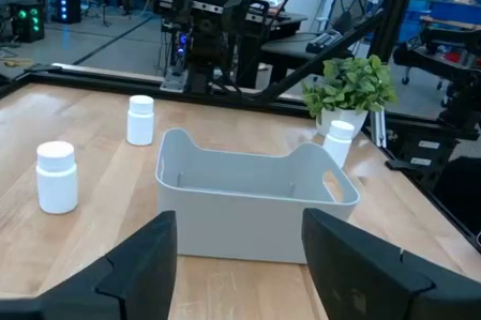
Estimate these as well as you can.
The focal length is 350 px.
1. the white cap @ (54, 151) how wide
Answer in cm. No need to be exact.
3 centimeters wide.
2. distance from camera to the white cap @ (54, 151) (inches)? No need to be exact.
14 inches, roughly.
